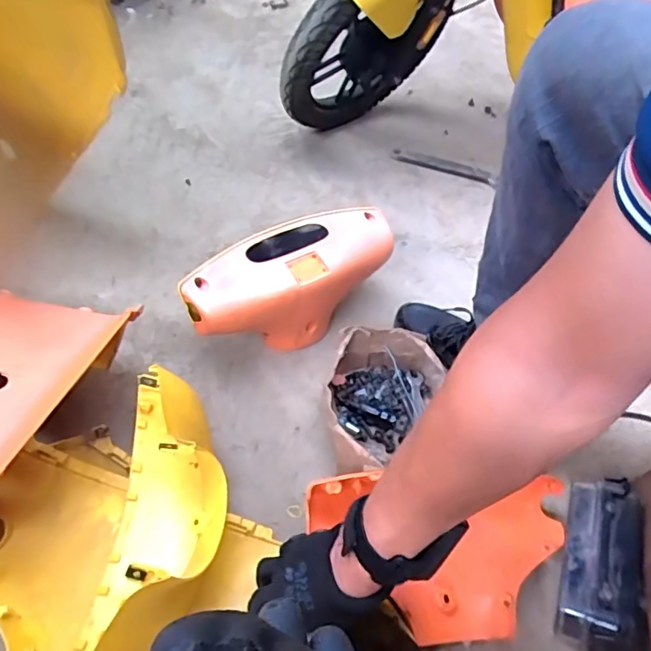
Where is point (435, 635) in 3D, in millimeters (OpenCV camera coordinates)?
(112, 316, 541)

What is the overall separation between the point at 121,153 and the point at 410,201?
60.2cm

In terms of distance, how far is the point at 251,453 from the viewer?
0.686 m

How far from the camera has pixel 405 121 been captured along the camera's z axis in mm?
1207

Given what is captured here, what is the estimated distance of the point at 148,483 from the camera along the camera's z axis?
1.950 feet

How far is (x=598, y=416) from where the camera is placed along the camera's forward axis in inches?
11.34

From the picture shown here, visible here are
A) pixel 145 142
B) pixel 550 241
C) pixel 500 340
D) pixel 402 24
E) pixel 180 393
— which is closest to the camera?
pixel 500 340

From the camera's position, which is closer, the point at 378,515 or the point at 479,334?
the point at 479,334

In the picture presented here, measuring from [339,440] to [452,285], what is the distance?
40.4cm

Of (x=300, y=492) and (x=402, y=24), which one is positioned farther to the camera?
(x=402, y=24)

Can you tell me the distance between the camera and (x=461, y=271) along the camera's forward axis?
91.4 cm

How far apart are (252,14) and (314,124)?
0.734 metres

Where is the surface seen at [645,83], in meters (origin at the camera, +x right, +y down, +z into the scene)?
(0.208, -0.158, 0.346)

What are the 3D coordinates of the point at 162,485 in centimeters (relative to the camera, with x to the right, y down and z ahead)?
(-18.2, 17.8, 59.2)

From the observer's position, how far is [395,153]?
43.84 inches

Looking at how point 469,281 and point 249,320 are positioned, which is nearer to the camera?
point 249,320

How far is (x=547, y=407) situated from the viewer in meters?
0.289

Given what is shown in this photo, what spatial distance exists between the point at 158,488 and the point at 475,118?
105.3cm

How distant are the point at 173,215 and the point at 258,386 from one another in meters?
0.394

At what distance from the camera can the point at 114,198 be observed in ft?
3.206

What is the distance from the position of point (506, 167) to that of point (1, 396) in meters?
0.558

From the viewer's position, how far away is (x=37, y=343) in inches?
24.34

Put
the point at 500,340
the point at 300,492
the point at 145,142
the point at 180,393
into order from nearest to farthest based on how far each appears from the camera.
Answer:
the point at 500,340, the point at 180,393, the point at 300,492, the point at 145,142
